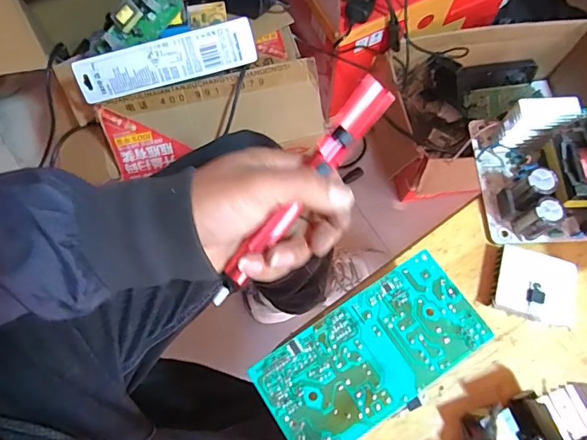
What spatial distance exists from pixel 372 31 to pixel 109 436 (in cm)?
70.9

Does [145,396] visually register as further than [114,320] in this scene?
Yes

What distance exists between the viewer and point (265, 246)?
326 millimetres

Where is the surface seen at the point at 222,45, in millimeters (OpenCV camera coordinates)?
(-93, -229, 621)

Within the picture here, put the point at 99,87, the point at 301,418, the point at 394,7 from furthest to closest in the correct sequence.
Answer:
the point at 394,7
the point at 99,87
the point at 301,418

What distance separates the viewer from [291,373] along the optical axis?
309 mm

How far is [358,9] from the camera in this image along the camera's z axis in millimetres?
765

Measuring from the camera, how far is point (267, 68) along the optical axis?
25.42 inches

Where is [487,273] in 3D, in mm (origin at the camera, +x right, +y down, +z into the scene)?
(148, 41, 371)

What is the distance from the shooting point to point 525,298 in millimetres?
349

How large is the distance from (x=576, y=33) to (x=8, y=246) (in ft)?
3.267

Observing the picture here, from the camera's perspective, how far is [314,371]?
0.310 m

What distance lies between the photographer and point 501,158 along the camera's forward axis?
0.400 metres

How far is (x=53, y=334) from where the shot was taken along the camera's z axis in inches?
16.01

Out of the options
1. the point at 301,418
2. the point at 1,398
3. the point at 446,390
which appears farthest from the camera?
the point at 1,398

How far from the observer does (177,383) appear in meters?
0.725

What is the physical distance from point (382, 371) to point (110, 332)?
0.811ft

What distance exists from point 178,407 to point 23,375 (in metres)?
0.286

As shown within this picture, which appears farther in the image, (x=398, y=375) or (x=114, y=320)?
(x=114, y=320)

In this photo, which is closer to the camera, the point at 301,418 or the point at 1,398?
the point at 301,418

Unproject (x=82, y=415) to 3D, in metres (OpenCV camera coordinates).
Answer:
(-0.193, 0.178, 0.435)

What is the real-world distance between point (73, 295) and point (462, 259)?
11.03 inches

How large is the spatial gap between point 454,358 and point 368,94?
183 mm
